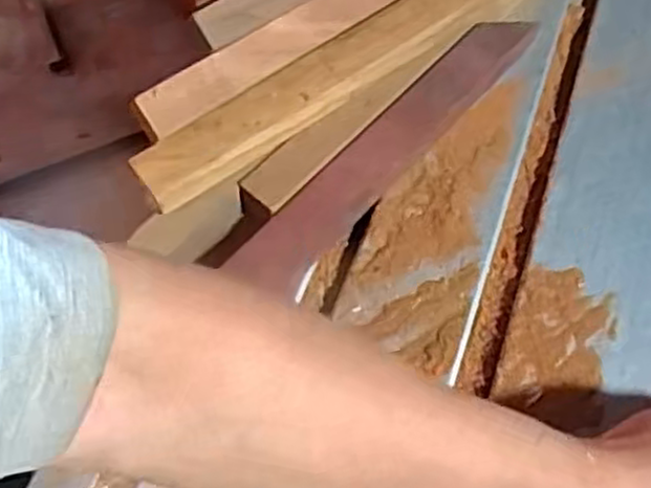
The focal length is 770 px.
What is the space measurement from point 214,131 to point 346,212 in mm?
105

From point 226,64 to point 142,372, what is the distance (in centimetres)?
25.0

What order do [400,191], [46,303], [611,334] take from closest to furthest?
1. [46,303]
2. [611,334]
3. [400,191]

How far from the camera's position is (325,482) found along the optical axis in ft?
1.074

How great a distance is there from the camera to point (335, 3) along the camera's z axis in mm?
523

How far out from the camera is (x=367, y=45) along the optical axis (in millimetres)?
526

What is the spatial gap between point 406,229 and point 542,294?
3.89 inches

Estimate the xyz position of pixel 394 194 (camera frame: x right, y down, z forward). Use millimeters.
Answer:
(49, -37, 539)

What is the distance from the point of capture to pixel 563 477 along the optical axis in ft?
1.127

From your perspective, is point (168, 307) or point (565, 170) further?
point (565, 170)

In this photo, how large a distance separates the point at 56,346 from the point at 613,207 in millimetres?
391

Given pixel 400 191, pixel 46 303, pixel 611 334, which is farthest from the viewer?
pixel 400 191

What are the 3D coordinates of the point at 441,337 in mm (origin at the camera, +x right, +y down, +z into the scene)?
(74, 56, 492)

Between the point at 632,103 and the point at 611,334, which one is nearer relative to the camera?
the point at 611,334

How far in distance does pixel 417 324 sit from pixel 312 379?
0.626ft

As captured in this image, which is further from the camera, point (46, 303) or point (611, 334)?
point (611, 334)

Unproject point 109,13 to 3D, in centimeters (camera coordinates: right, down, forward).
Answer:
(-47.8, -51.7, 167.0)

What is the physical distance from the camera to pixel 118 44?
1628 millimetres

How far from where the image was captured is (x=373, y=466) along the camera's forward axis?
324 millimetres

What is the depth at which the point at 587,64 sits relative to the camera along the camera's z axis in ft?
1.913

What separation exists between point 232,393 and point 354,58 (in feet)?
0.955

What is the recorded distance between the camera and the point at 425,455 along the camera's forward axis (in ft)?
1.077

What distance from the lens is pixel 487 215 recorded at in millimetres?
529
